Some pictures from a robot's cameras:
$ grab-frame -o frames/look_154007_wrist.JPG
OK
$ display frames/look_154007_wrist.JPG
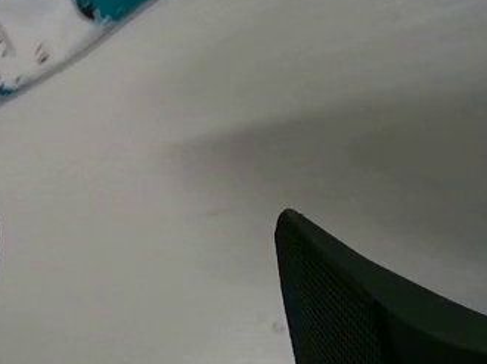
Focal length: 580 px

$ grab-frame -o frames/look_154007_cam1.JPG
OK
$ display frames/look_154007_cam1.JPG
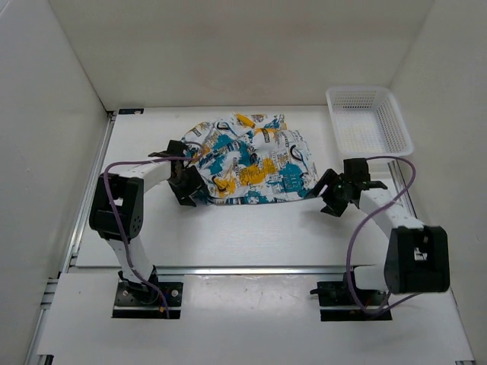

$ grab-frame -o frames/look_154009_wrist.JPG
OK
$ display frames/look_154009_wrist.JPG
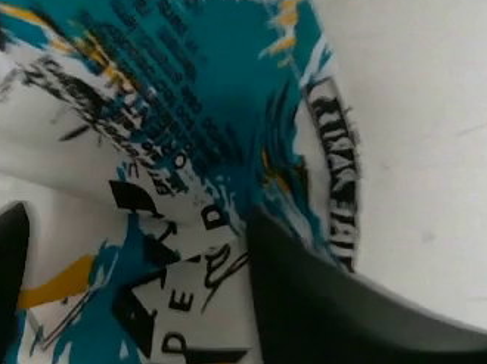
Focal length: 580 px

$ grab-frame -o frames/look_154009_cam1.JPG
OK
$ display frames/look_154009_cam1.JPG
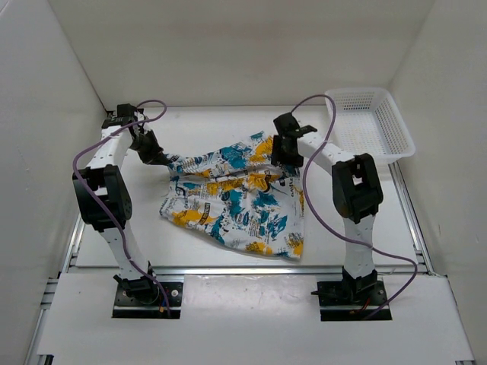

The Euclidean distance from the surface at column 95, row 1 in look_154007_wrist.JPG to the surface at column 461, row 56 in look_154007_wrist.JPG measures 4.2 in.
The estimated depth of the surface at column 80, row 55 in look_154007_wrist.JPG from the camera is 7.7 in.
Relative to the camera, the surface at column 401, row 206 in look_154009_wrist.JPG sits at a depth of 7.2 in.
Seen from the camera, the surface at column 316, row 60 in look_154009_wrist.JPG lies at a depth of 6.1 in.
